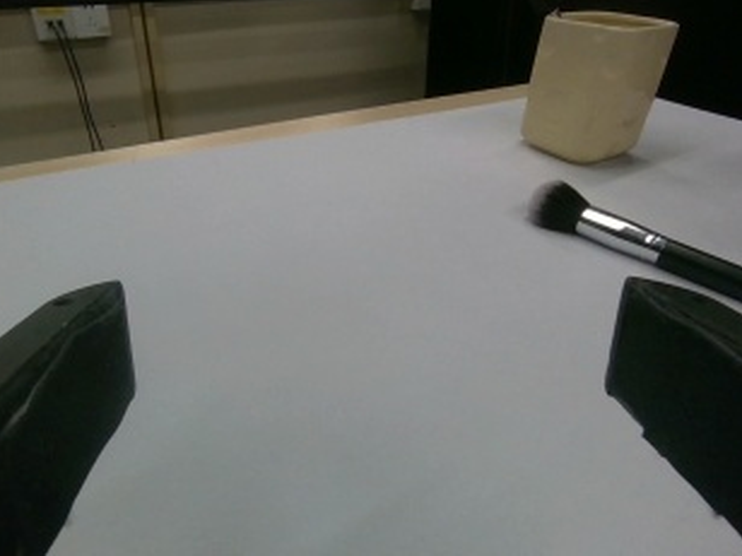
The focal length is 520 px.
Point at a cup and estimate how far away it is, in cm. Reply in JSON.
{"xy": [603, 49], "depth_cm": 39.3}
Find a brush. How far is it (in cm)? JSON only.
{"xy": [564, 213], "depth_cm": 34.1}
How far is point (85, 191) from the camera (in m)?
0.39
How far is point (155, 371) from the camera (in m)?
0.24
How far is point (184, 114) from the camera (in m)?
1.56
